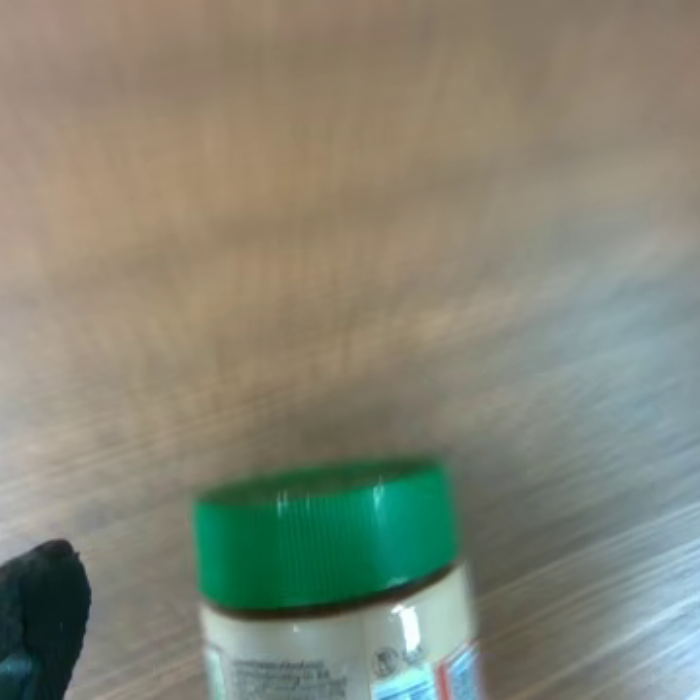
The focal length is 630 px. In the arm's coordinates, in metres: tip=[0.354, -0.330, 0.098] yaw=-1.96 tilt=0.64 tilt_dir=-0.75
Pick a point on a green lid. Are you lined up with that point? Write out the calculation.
Green lid: pixel (321, 535)
Where the gripper would land if it went straight down: (351, 534)
Gap right in the picture ≈ -0.005 m
Gap up in the picture ≈ 0.000 m
Picture right, in the arm's axes = (cos(yaw), sin(yaw)) = (cos(-1.96), sin(-1.96)) = (-0.379, -0.925)
Picture up, in the arm's axes = (-sin(yaw), cos(yaw)) = (0.925, -0.379)
Move = gap right × picture right + gap up × picture up = -0.005 × (-0.379, -0.925) + 0.000 × (0.925, -0.379) = (0.002, 0.005) m
Target = tip + move = (0.354, -0.330) + (0.002, 0.005) = (0.356, -0.325) m
Distance to move = √(0.002² + 0.005²) = 0.005 m
Lined up (within 0.02 m)? 0.005 < 0.02, so yes
